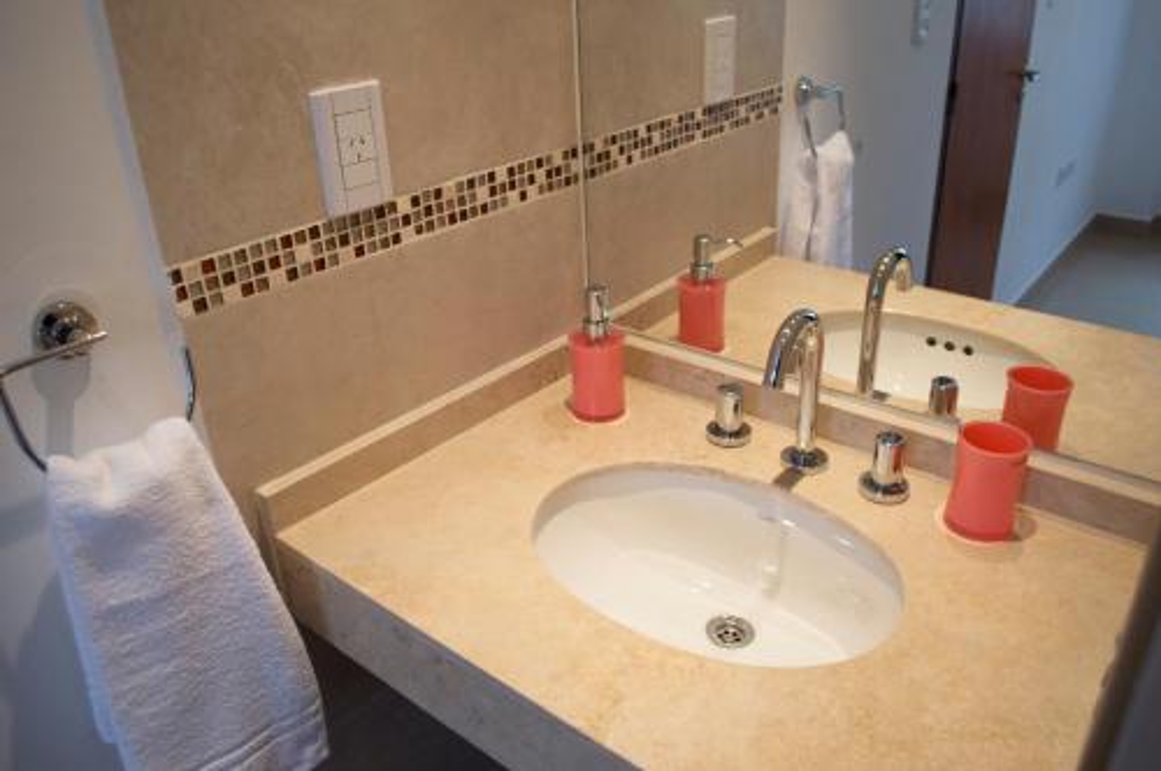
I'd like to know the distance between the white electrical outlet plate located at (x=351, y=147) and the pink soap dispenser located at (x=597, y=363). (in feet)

1.2

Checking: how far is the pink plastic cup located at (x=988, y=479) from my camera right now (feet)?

3.8

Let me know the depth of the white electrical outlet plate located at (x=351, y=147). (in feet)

3.9

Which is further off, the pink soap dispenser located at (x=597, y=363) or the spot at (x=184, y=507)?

pink soap dispenser located at (x=597, y=363)

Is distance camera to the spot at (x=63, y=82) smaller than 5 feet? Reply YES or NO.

YES.

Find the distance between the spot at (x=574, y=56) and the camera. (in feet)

4.7

